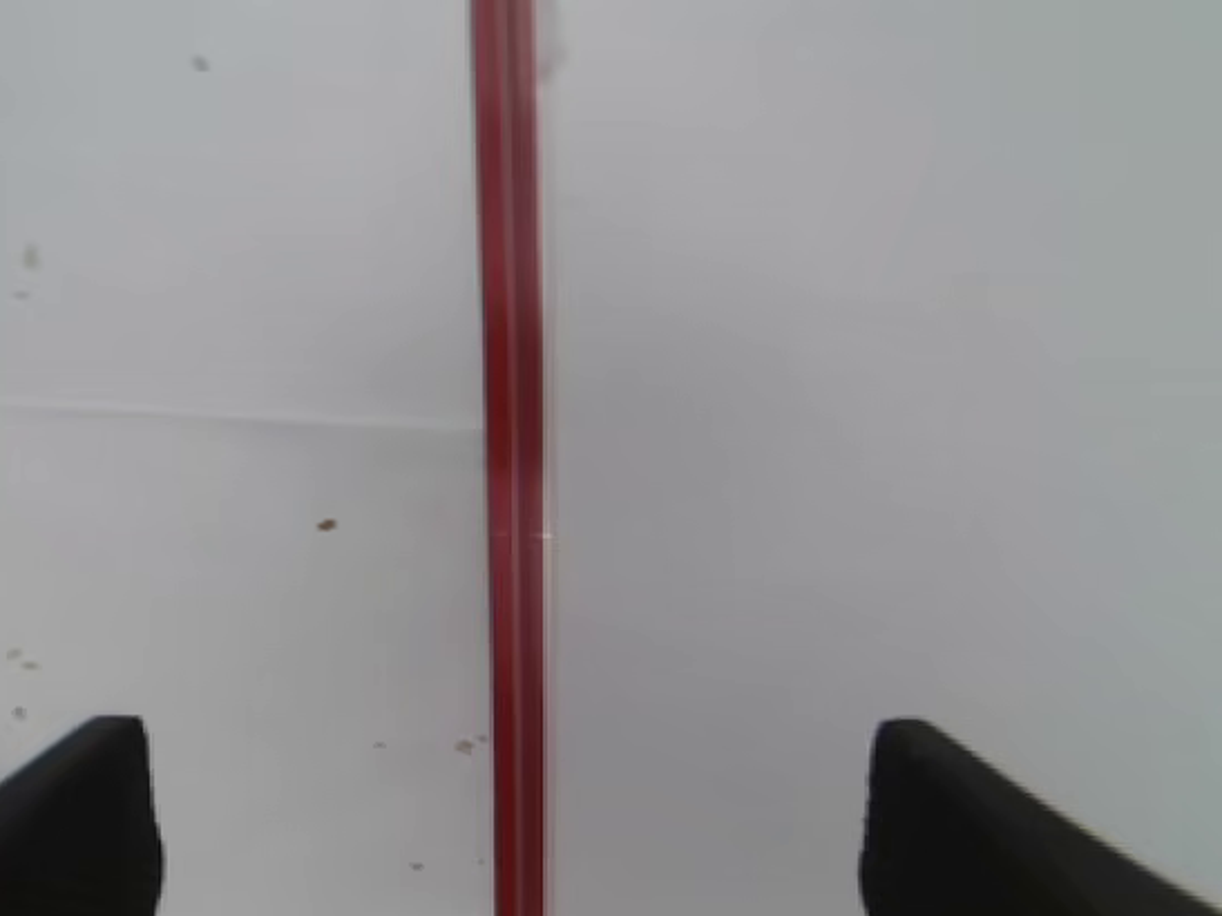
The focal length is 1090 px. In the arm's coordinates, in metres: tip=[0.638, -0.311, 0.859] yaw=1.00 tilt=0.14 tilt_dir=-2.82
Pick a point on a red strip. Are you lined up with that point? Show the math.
Red strip: pixel (503, 56)
Where the gripper would land: (559, 546)
Offset right in the picture: about -0.011 m
Offset up in the picture: about 0.083 m
Picture right, in the arm's axes = (cos(yaw), sin(yaw)) = (cos(1.00), sin(1.00)) = (0.540, 0.841)
Picture up, in the arm's axes = (-sin(yaw), cos(yaw)) = (-0.841, 0.540)
Move = offset right * picture right + offset up * picture up = -0.011 * (0.540, 0.841) + 0.083 * (-0.841, 0.540) = (-0.076, 0.036) m
Goal = tip + move = (0.638, -0.311) + (-0.076, 0.036) = (0.562, -0.275) m
Distance to move = sqrt((-0.076)^2 + 0.036^2) = 0.084 m
Lined up (within 0.02 m)? 0.084 >= 0.02, so no
